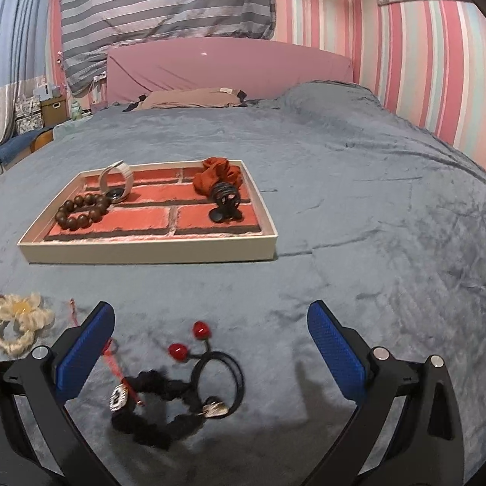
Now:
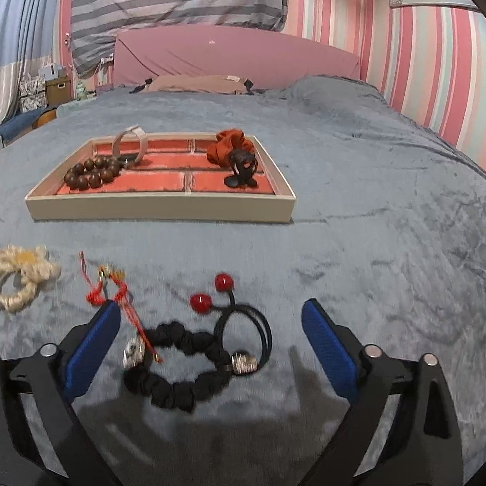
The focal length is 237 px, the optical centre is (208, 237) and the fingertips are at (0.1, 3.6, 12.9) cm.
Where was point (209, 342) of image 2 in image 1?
[185, 388]
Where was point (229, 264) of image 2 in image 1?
[209, 309]
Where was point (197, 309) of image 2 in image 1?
[175, 358]
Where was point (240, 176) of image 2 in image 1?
[224, 210]
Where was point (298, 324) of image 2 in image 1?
[273, 366]
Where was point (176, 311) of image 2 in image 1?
[156, 359]
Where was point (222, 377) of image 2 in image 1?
[197, 420]
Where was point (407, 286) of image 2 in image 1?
[394, 319]
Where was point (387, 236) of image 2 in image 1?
[377, 263]
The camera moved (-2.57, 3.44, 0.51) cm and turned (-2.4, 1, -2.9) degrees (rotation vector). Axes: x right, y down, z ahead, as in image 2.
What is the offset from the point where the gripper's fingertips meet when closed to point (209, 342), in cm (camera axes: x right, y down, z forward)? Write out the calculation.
Same point in image 1: (185, 388)
Lens distortion: too large to triangulate
Depth ≈ 13.9 cm
Right of the camera ≈ 0.0 cm
Down from the camera ≈ 6.6 cm
From the fingertips = (right, down, depth) - fingertips = (0.0, 6.6, 13.9) - (0.1, 3.6, 12.9) = (-0.1, 3.0, 1.0) cm
Between the fingers? no
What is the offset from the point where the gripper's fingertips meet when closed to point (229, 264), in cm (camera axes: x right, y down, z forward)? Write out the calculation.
Same point in image 1: (209, 309)
Lens distortion: too large to triangulate
Depth ≈ 21.3 cm
Right of the camera = (x - centre x) · depth / focal length = (229 - 208) · 21.3 / 237 = 1.9 cm
Down from the camera = (y - centre y) · depth / focal length = (264 - 237) · 21.3 / 237 = 2.4 cm
From the fingertips = (right, down, depth) - fingertips = (1.9, 2.4, 21.3) - (0.1, 3.6, 12.9) = (1.8, -1.2, 8.4) cm
Between the fingers? no
